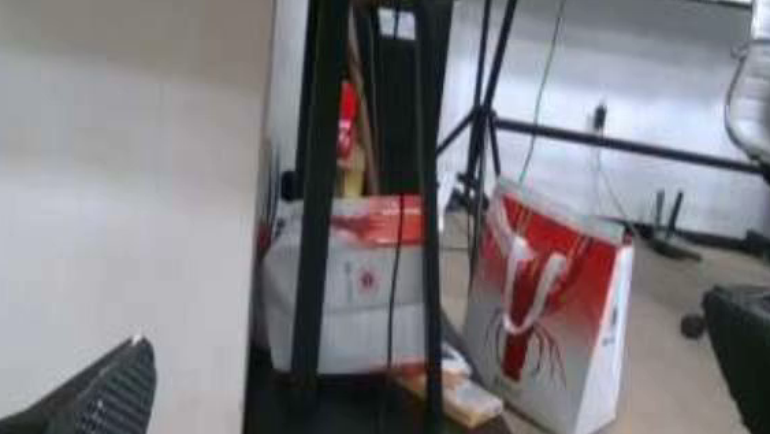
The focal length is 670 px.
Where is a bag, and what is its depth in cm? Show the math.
Pixel: (549, 295)
Edges: (469, 298), (624, 329)
Span in the image = sqrt((624 - 469)**2 + (329 - 298)**2) = 158 px
True span ~ 29.8 cm
Distance = focal length * true span / span in the image = 670 * 29.8 / 158 = 126.4 cm
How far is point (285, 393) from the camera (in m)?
1.022
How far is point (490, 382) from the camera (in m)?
1.322
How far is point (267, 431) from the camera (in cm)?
94.1
